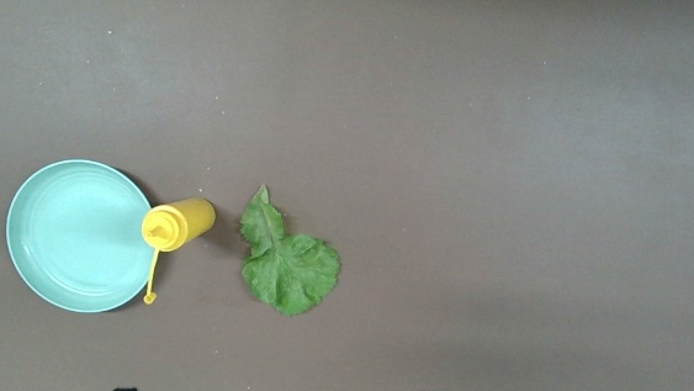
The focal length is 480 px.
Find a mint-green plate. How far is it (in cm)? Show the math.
Pixel: (78, 248)
Opposite edges: (79, 159), (79, 311)
Span in pixels = 311 - 159 = 152 px
Actual span ≈ 19.8 cm
Depth = focal length · actual span / span in pixels = 480 · 19.8 / 152 = 62.5 cm
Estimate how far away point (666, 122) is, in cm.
59.4
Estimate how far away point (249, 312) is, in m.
0.64
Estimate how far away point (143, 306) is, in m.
0.65
